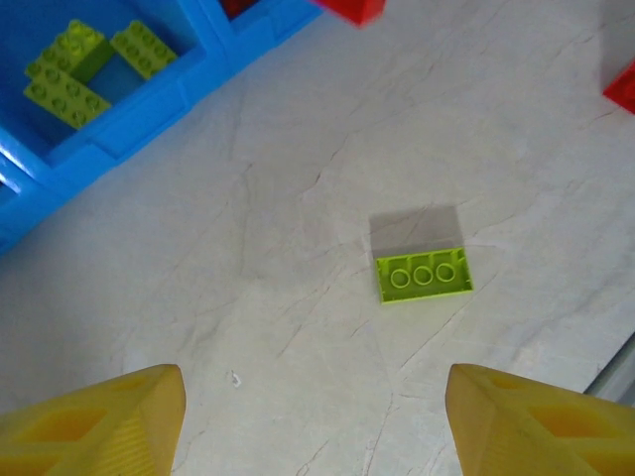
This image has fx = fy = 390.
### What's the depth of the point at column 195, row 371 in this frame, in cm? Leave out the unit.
26.5

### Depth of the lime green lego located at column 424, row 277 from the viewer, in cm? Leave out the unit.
27.2

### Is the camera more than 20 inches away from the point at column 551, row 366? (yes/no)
no

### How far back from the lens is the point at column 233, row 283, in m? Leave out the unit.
0.282

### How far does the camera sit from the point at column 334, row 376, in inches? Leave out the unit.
10.4

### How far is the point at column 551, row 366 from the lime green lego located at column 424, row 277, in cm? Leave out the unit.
10.5

